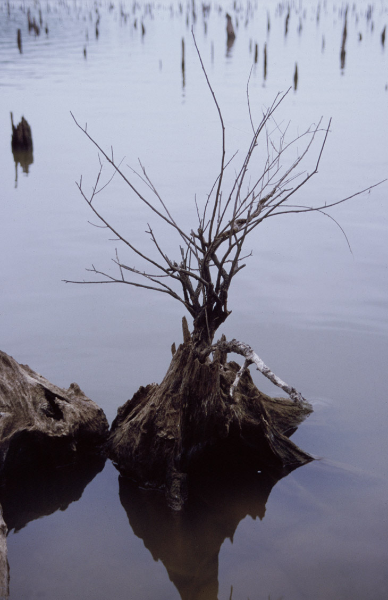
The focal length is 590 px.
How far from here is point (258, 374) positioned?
5836 millimetres

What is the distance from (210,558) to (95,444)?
133 centimetres

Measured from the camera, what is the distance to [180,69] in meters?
28.3

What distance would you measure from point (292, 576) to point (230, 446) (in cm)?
109

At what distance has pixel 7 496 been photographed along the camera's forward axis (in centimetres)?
417

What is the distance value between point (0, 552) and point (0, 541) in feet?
0.25

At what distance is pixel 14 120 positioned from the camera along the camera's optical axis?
1764 cm

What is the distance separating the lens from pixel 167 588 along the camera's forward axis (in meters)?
3.53

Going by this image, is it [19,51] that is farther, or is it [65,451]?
[19,51]

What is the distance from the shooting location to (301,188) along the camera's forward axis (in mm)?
11883

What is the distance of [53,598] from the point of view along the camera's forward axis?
3408mm

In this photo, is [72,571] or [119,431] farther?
[119,431]

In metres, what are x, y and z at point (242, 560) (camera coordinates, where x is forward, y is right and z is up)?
(3.74, 0.30, -1.65)

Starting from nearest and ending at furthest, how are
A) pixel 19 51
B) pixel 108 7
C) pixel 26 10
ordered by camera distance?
pixel 19 51 → pixel 26 10 → pixel 108 7

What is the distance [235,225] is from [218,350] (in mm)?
914

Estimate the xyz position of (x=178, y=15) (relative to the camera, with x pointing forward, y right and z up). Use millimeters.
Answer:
(65125, -1669, 31293)

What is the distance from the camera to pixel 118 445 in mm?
4441

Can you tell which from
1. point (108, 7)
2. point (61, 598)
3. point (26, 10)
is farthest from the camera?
point (108, 7)

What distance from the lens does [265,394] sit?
5.12 m

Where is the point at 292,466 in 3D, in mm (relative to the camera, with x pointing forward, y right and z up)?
(4551, 755, -1283)

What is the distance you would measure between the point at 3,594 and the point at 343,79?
24.5 m

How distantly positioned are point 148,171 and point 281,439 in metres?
9.41
